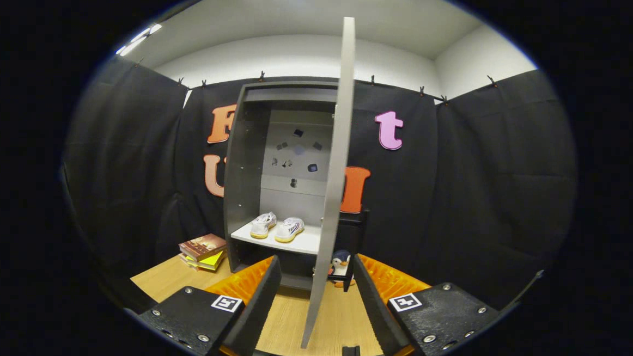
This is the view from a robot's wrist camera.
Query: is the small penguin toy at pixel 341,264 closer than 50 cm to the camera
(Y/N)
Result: N
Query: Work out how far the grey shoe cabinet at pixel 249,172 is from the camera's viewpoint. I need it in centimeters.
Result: 68.1
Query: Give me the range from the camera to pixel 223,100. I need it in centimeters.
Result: 95.9
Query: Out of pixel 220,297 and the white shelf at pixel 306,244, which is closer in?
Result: pixel 220,297
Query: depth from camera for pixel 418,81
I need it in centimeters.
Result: 104.7
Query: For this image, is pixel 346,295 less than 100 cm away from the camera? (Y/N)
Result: Y
